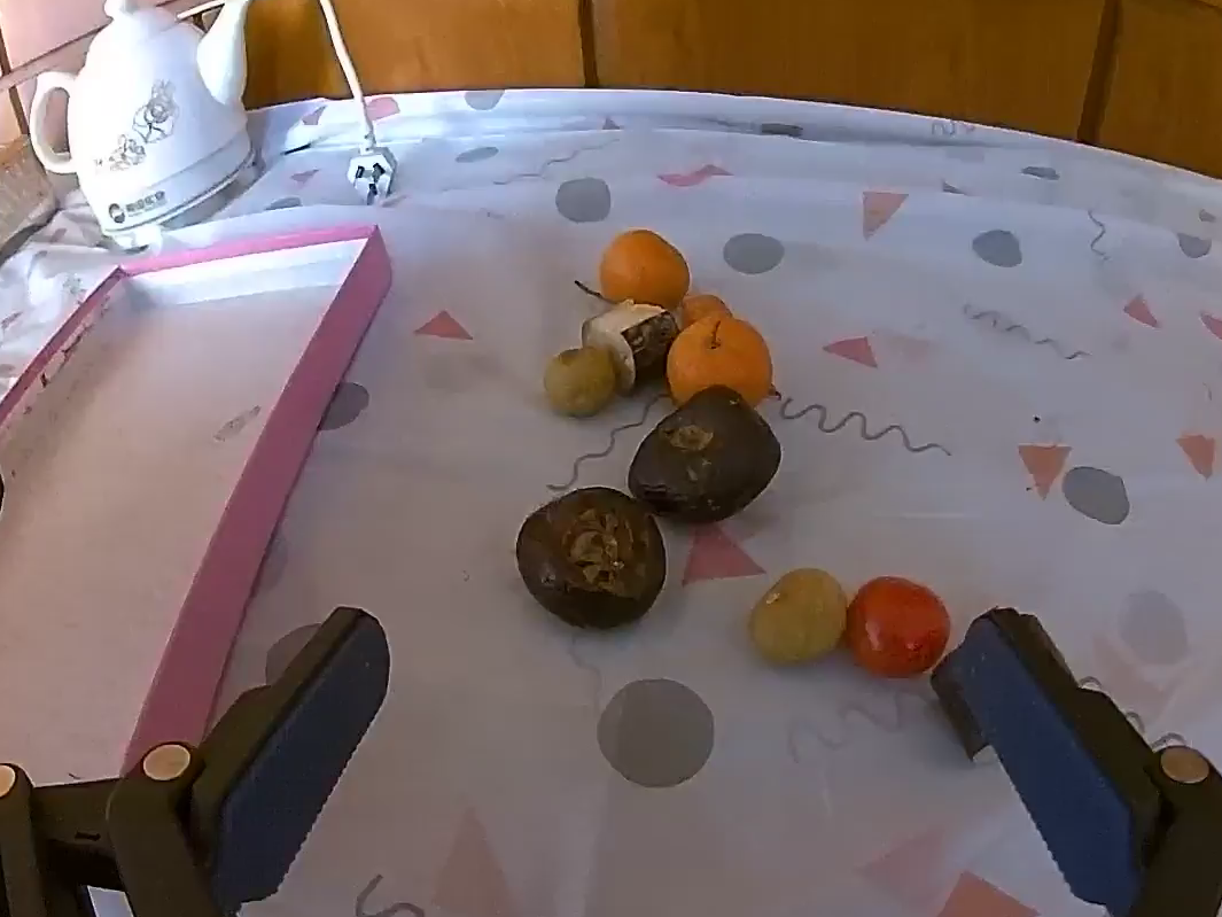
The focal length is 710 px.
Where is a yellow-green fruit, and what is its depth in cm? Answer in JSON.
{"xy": [800, 619], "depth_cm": 17.9}
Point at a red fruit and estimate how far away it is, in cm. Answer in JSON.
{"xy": [895, 619], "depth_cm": 17.6}
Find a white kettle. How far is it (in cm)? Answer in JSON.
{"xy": [156, 96], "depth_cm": 36.1}
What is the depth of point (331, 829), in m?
0.14
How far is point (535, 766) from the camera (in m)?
0.16
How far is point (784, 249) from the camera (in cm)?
35.2
